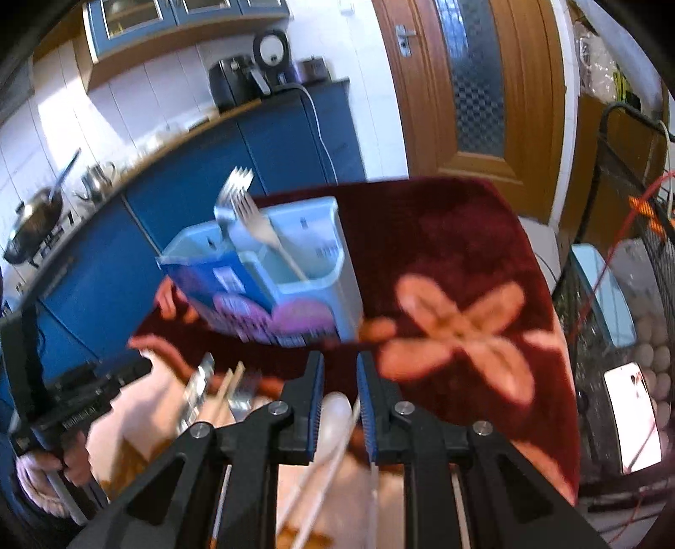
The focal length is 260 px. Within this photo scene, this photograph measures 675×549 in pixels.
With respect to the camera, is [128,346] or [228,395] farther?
[128,346]

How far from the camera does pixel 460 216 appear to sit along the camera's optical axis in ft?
1.038

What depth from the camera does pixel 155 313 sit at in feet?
1.213

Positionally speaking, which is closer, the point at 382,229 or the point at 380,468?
the point at 380,468

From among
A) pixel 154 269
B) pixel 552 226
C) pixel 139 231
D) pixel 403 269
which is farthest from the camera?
pixel 552 226

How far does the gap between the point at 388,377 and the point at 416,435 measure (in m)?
0.143

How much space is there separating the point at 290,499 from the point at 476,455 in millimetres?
164

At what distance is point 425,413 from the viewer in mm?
74

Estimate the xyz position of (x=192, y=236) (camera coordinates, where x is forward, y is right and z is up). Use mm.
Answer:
(259, -168, 65)

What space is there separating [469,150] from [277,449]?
1.433 meters

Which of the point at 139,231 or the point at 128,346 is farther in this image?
the point at 139,231

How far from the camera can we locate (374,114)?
1.178 m

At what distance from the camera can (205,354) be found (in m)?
0.265

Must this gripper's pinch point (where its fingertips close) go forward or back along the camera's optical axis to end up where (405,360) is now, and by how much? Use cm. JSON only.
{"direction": "forward", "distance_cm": 8.0}

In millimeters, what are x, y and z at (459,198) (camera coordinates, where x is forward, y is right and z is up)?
(346, 185, 144)

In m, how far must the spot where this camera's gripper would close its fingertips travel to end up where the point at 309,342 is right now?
0.120

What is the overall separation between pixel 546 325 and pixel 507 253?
0.318 ft

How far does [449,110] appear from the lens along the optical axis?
3.096 feet

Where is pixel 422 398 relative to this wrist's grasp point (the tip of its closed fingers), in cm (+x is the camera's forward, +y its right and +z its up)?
(5.4, 6.5, -4.6)

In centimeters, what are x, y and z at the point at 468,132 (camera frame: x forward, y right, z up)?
(98.6, 64.6, 79.9)

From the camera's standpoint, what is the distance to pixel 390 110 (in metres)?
1.118

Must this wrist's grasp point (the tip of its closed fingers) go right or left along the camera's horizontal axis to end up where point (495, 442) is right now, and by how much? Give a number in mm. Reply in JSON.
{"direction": "right", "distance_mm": 47}

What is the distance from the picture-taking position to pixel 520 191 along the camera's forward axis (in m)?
1.038

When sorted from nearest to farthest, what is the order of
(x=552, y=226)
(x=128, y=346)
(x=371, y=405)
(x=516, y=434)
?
1. (x=371, y=405)
2. (x=516, y=434)
3. (x=128, y=346)
4. (x=552, y=226)

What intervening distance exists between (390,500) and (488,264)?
249 mm

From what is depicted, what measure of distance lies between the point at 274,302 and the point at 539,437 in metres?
0.241

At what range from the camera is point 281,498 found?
0.151m
